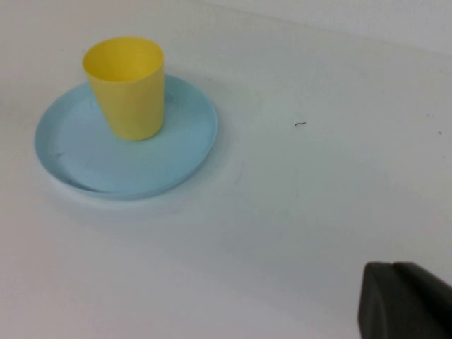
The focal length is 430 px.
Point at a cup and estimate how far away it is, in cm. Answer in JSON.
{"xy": [128, 87], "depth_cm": 38.7}
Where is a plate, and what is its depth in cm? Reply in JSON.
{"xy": [85, 159], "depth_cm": 44.0}
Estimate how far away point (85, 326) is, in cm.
33.1
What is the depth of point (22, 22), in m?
0.610
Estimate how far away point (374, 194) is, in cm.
40.6
